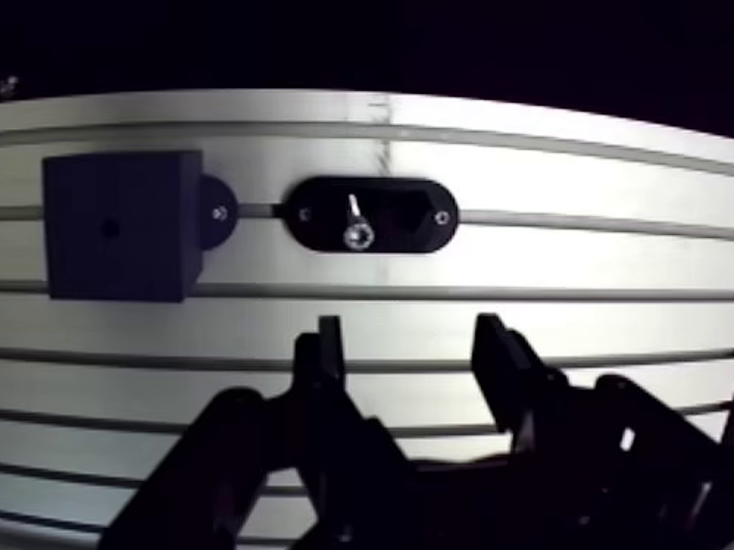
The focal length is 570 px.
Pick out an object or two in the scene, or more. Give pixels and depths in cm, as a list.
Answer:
- black oval holder (425, 213): 33.2 cm
- dark cube-shaped block (121, 222): 25.8 cm

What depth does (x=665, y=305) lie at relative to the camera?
38.6 centimetres

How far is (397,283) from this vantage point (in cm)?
35.6

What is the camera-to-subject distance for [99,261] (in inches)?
10.27

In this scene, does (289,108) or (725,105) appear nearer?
(289,108)

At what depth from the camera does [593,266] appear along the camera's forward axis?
0.370 metres

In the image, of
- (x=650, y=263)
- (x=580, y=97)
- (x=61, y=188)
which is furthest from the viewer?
(x=650, y=263)

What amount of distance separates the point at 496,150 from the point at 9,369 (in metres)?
0.364

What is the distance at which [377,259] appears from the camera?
0.351 m

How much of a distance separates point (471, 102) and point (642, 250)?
0.164 meters

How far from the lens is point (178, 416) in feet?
1.180

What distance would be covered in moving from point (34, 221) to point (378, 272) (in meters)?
0.226

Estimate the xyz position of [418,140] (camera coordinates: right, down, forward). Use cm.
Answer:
(3.2, -8.2, 34.0)

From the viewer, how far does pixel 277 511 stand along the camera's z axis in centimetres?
38.7

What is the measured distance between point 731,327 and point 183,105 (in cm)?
44.8

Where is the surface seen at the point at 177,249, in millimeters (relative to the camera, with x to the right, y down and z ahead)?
(-92, -13, 264)

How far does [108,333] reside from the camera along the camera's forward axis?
341mm

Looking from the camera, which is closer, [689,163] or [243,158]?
[243,158]
